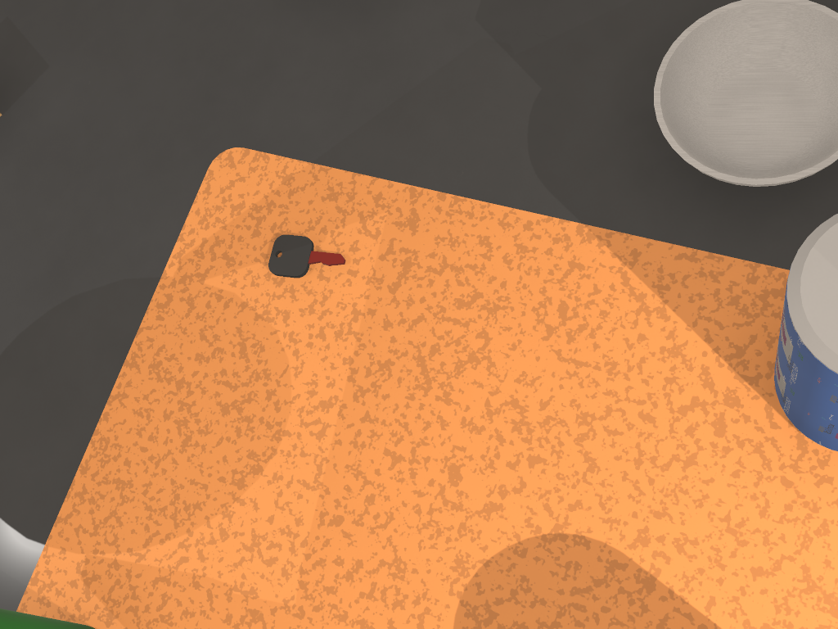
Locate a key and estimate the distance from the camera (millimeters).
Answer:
[298,256], 526 millimeters

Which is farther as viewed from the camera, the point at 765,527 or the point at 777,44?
the point at 777,44

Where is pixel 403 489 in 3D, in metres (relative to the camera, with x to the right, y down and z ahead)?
(-0.007, 0.084, 0.471)

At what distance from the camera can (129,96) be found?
60.2cm

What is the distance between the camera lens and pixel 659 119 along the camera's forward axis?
0.459 metres

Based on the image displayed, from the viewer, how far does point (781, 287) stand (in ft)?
1.469

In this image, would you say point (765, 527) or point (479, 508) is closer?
point (765, 527)

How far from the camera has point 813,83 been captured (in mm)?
468

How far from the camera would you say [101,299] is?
0.560 m

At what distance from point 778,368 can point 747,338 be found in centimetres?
4.8

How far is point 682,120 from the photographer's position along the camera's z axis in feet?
1.556

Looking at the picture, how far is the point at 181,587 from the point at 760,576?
27.6 cm

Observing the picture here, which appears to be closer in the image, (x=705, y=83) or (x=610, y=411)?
(x=610, y=411)

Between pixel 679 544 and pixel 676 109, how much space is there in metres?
0.206

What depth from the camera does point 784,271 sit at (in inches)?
17.70

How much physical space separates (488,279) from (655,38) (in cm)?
15.4

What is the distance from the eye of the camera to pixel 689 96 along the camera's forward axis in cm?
47.9

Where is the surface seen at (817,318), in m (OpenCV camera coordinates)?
(0.131, 0.001, 0.320)
